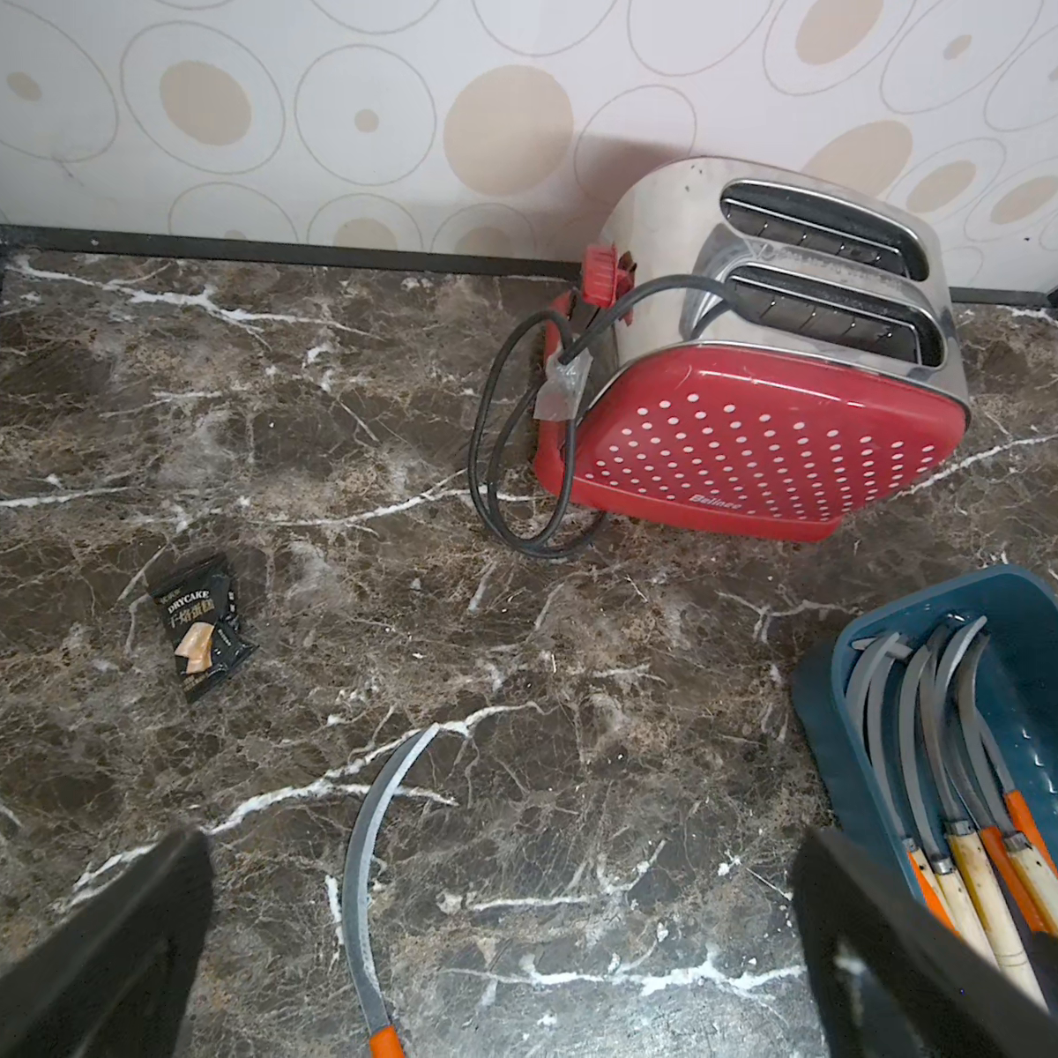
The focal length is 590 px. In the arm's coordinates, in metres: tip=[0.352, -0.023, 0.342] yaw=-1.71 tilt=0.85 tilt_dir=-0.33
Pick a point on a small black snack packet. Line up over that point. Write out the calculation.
Small black snack packet: pixel (202, 623)
Spot straight below the gripper: (398, 792)
Offset right in the picture ≈ -0.134 m
Offset up in the picture ≈ 0.096 m
Picture right, in the arm's axes = (cos(yaw), sin(yaw)) = (cos(-1.71), sin(-1.71)) = (-0.139, -0.990)
Picture up, in the arm's axes = (-sin(yaw), cos(yaw)) = (0.990, -0.139)
Move = offset right × picture right + offset up × picture up = -0.134 × (-0.139, -0.990) + 0.096 × (0.990, -0.139) = (0.114, 0.119) m
New position = tip + move = (0.352, -0.023) + (0.114, 0.119) = (0.466, 0.096) m
Length of the move = √(0.114² + 0.119²) = 0.165 m
Lined up already (within 0.02 m)? 0.165 ≥ 0.02, so no
